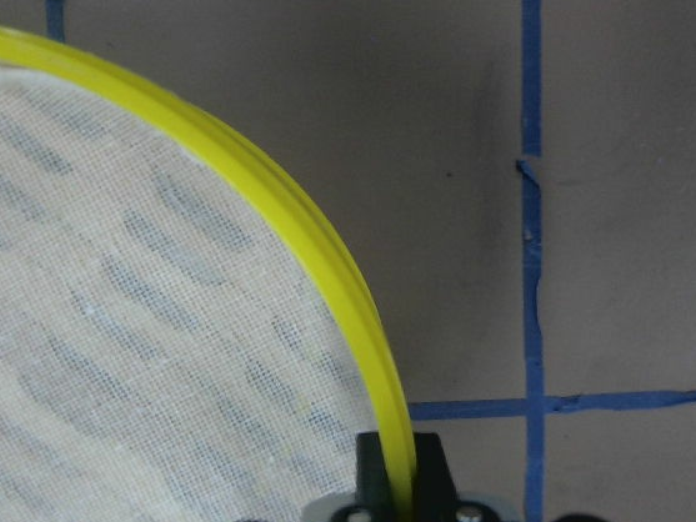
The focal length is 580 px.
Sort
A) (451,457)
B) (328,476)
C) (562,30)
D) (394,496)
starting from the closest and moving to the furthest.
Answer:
(394,496), (328,476), (562,30), (451,457)

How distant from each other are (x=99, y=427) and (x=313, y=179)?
0.172 meters

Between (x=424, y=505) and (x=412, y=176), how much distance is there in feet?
0.666

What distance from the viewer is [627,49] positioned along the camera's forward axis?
295mm

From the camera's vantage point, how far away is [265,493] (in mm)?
167

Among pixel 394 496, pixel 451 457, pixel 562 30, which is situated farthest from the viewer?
pixel 451 457

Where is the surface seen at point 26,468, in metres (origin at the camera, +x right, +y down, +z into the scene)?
(-0.092, 0.060, 0.168)

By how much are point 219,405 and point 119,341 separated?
0.108 ft

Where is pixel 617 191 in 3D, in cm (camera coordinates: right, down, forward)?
(14.1, -3.6, 30.2)

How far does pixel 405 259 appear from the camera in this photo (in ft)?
1.004

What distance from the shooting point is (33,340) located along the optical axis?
16.3cm

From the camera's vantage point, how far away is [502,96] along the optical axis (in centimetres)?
29.8

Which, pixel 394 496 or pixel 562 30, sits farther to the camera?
pixel 562 30

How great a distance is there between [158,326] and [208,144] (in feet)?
0.208

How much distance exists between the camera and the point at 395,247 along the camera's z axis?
305mm

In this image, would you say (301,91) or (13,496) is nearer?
(13,496)

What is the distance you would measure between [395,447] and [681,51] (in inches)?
10.74

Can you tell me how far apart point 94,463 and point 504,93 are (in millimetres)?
247

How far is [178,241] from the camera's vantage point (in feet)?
0.514

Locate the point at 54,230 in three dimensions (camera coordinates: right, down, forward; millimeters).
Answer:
(-79, -8, 157)

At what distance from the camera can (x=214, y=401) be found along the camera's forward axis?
164 millimetres

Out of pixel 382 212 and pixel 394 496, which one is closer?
pixel 394 496

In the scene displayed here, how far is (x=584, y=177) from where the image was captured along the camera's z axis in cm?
30.1
